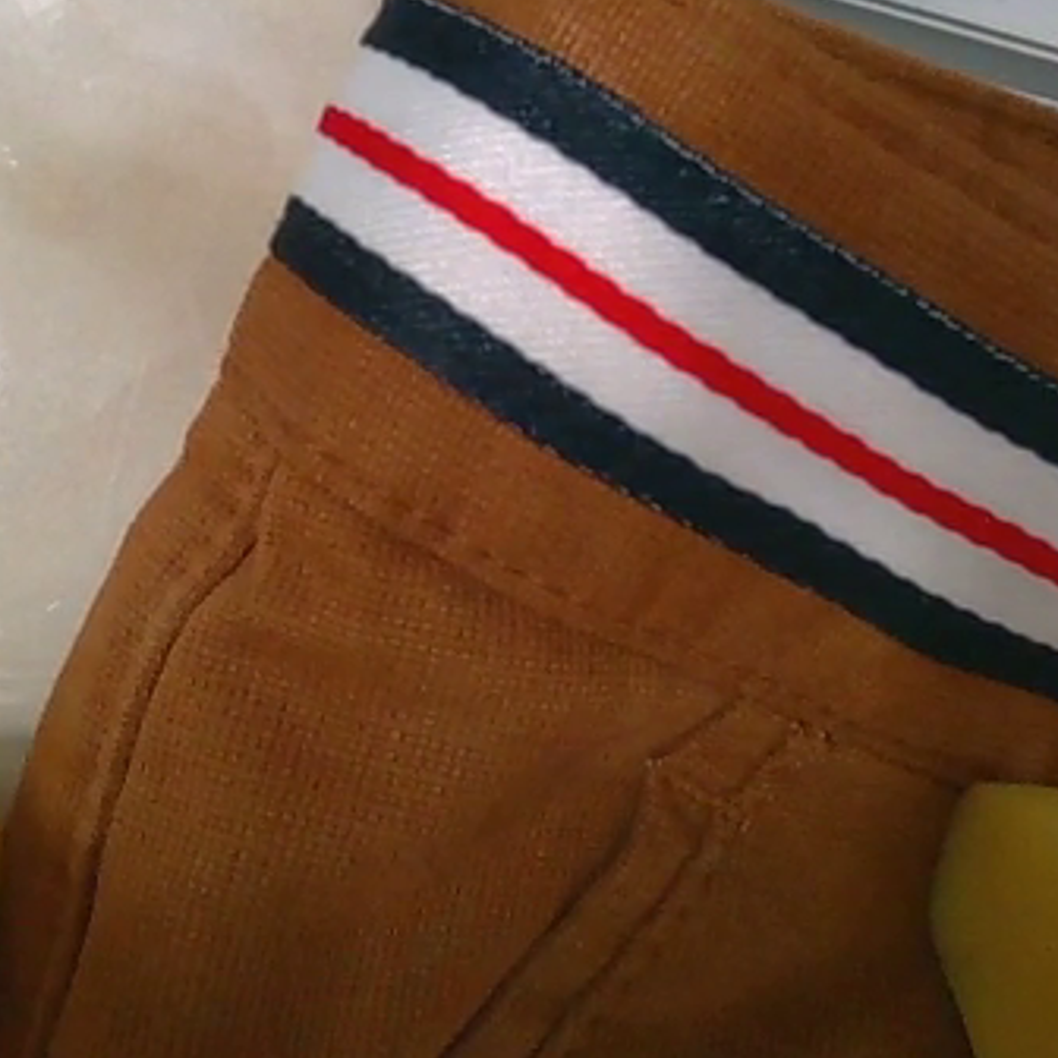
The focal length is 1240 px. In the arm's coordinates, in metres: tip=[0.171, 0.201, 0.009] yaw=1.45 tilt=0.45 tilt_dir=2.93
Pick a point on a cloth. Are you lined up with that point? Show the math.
Cloth: pixel (750, 436)
Where the gripper would land: (478, 834)
Error right in the picture ~ 0.018 m
Error up in the picture ~ 0.030 m
Picture right, in the arm's axes = (cos(yaw), sin(yaw)) = (cos(1.45), sin(1.45)) = (0.121, 0.993)
Picture up, in the arm's axes = (-sin(yaw), cos(yaw)) = (-0.993, 0.121)
Move = error right * picture right + error up * picture up = 0.018 * (0.121, 0.993) + 0.030 * (-0.993, 0.121) = (-0.028, 0.022) m
New position = tip + move = (0.171, 0.201) + (-0.028, 0.022) = (0.143, 0.223) m
Length of the move = sqrt((-0.028)**2 + 0.022**2) = 0.036 m
Lined up (within 0.02 m)? 0.036 >= 0.02, so no
